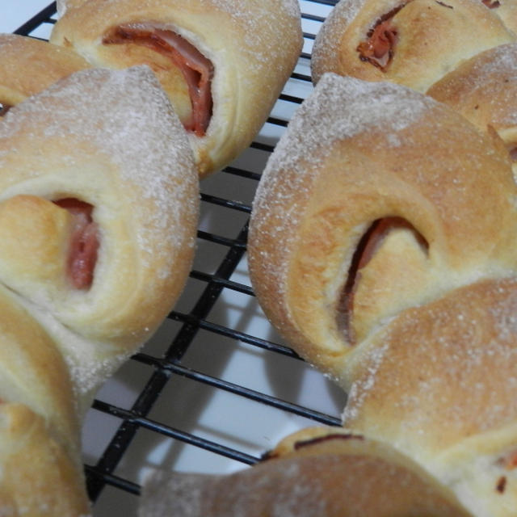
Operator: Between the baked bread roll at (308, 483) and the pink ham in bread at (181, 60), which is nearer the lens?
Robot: The baked bread roll
